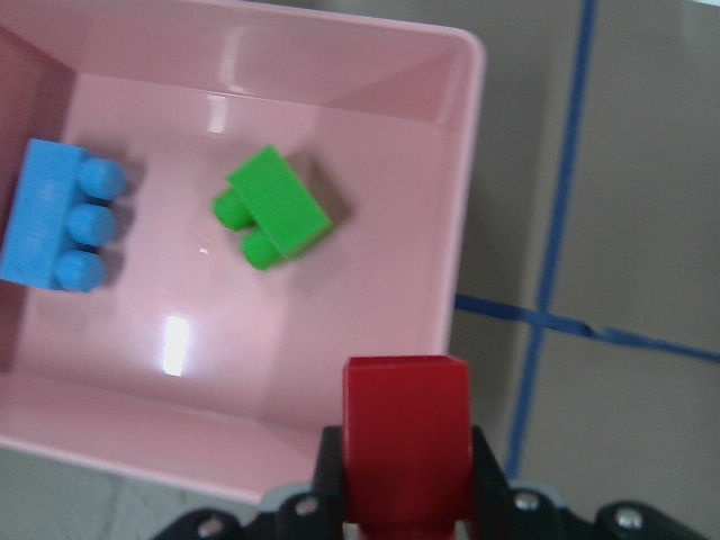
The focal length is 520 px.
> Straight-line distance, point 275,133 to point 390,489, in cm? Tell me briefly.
roughly 28.7 centimeters
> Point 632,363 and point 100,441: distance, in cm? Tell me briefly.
Close to 31.9 centimeters.
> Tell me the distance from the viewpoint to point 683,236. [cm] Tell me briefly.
34.0 centimeters from the camera.
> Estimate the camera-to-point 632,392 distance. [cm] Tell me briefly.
Roughly 33.4 centimeters.
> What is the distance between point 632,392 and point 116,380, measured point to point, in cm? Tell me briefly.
The distance is about 34.1 centimeters.
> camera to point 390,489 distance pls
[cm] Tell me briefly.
It's 13.1 centimeters away.
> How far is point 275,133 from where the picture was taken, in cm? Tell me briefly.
Looks like 36.6 centimeters.
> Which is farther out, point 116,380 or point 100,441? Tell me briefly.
My answer is point 116,380.
